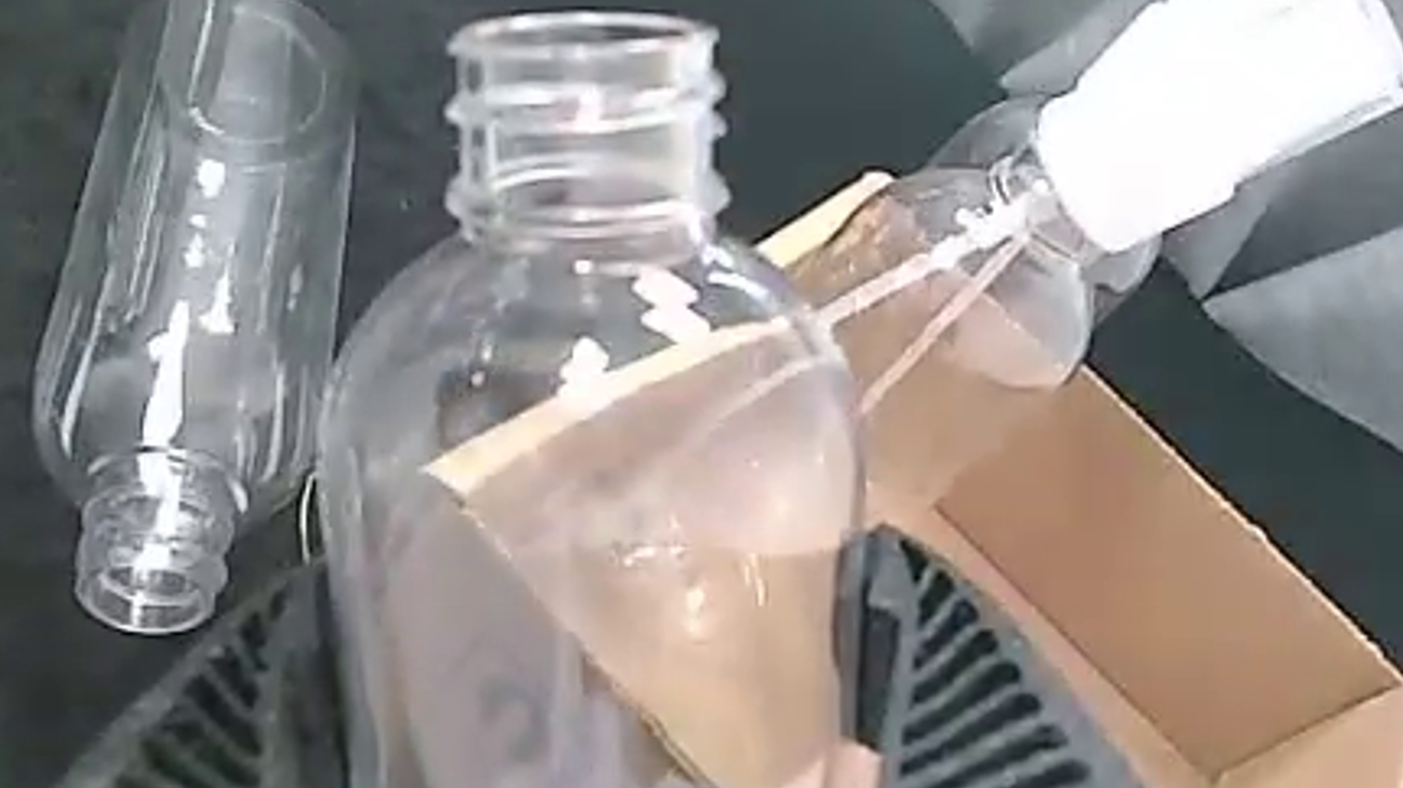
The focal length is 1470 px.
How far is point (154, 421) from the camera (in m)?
0.199
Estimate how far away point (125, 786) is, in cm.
10.0
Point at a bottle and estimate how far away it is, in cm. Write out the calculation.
Position in the image: (594, 464)
Endpoints: (336, 608), (838, 608)
Size in pixels = 838 - 336 = 502 px
Actual size ≈ 4.0 cm
Depth = focal length · actual size / size in pixels = 1470 · 4.0 / 502 = 11.7 cm
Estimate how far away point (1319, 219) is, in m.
0.426
